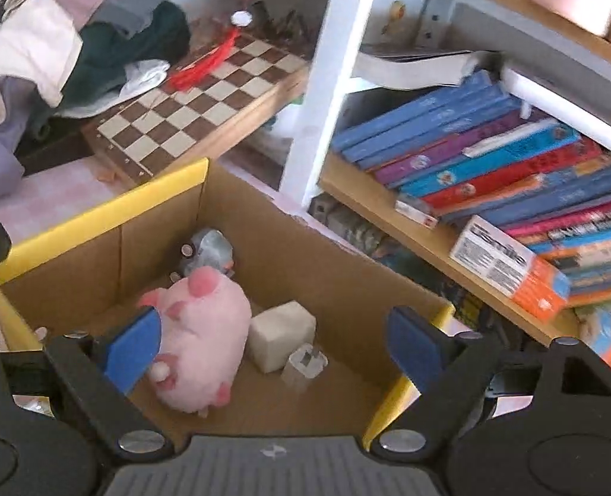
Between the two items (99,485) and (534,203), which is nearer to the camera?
(99,485)

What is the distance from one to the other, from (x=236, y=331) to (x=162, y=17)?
1.669ft

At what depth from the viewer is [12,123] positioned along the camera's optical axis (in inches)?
17.50

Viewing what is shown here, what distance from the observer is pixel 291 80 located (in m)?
0.535

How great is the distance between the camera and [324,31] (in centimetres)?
44.3

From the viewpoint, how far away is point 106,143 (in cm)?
47.6

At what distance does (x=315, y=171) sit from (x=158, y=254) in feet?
0.774

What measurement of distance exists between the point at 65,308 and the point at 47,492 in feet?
1.013

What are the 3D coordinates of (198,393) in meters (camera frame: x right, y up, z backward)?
(-0.071, -0.100, -0.286)

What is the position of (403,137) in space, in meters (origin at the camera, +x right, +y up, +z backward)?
(0.125, 0.136, -0.538)

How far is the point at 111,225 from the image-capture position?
1.004ft

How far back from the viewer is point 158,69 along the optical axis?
0.522m

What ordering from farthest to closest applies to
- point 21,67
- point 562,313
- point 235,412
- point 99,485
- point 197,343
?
point 562,313
point 21,67
point 235,412
point 197,343
point 99,485

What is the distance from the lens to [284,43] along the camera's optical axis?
1.858ft

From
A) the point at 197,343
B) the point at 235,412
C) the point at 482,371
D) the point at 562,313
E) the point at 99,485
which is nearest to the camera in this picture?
the point at 99,485

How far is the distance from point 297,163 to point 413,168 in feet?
0.484

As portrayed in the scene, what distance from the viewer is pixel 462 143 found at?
1.619 ft

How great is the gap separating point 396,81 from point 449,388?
45.1 centimetres

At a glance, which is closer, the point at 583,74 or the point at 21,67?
the point at 21,67

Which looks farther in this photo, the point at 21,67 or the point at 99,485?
the point at 21,67

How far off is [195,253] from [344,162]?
29.4cm

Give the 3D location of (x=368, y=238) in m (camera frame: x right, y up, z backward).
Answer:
(0.085, 0.013, -0.596)

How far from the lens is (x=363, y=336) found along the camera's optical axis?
1.184 feet
